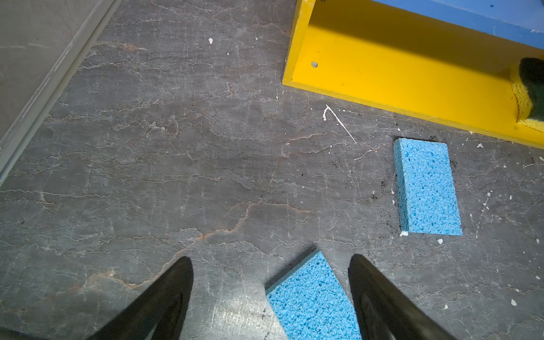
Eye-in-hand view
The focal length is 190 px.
From the camera's view, to reach the blue sponge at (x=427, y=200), which way must the white scrap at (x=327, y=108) travel horizontally?
Answer:
Right
Is the width of the blue sponge shorter than 1 inch? Return a boolean.
Answer:
False
Image-space vertical direction needed to move the blue sponge onto the yellow bottom board at (x=399, y=61): up or down?
Answer:
Up
Would moving the yellow bottom board at (x=399, y=61) left or right bring it to the horizontal centre of the image?
Answer:
Left
is the white scrap down or up from the blue sponge in the frame
Answer:
Up
